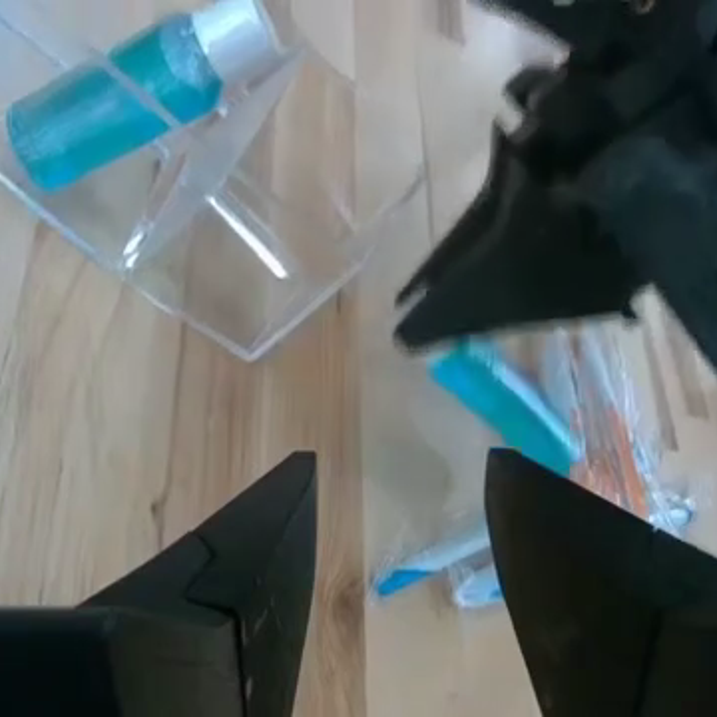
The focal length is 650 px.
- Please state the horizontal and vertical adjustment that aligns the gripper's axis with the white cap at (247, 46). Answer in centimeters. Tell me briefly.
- It's 4.1 cm left and 7.9 cm up.
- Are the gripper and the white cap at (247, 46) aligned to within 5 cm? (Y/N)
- N.
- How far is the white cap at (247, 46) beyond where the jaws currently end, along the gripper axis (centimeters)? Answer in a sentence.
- The along-axis distance from the fingertips to the white cap at (247, 46) works out to 11.7 cm.
